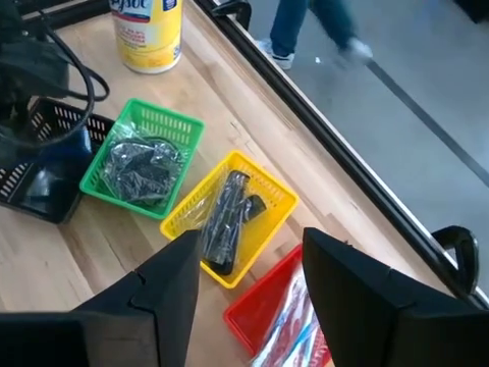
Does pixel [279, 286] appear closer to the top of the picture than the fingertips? no
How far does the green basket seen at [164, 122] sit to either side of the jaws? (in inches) left 3.8 inches
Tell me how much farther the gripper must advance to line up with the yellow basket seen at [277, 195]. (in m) 0.322 metres
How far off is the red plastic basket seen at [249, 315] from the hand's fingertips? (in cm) 32.5 centimetres
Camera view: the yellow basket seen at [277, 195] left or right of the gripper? right
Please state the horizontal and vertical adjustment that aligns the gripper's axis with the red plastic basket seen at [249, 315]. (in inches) right 0.8 inches, down 9.2 inches
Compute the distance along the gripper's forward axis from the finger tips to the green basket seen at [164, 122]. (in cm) 38.2 centimetres
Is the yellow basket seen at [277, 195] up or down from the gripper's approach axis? down
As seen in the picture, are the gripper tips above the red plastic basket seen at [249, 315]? yes
